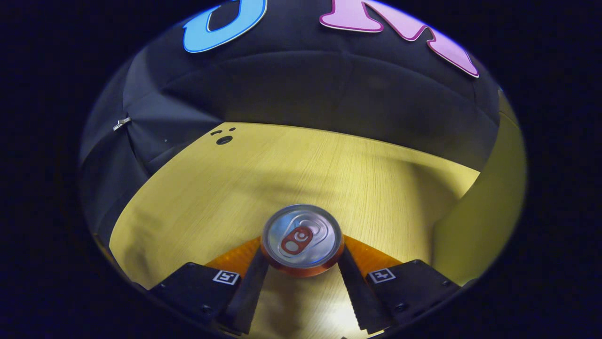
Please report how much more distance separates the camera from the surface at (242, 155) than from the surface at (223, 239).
165 mm

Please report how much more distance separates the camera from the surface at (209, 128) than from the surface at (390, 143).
170 mm

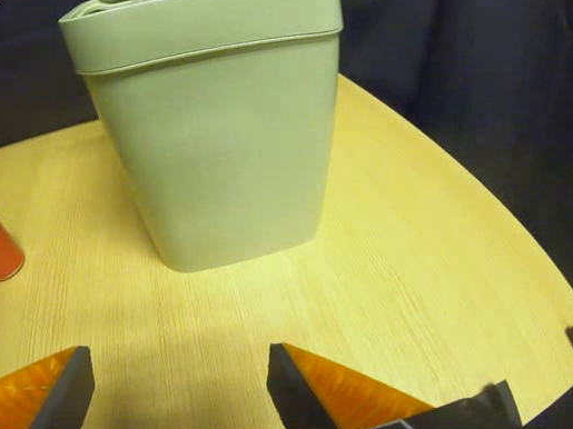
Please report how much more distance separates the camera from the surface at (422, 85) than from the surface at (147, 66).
580 mm

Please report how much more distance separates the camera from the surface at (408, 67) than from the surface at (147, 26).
558 mm

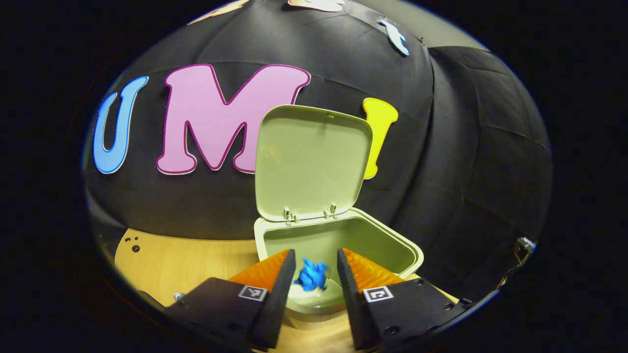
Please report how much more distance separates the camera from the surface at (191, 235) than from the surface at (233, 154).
57 mm

